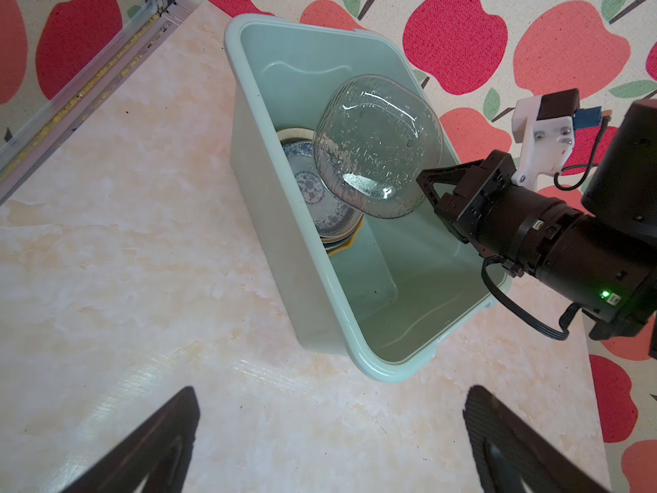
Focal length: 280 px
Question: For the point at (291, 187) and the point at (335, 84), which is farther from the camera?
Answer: point at (335, 84)

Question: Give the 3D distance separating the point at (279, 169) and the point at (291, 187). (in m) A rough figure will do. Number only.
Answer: 0.02

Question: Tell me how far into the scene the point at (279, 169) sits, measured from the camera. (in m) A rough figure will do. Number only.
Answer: 0.24

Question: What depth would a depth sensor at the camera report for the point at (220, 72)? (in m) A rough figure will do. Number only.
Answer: 0.48

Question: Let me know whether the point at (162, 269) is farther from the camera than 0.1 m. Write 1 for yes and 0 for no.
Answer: 1

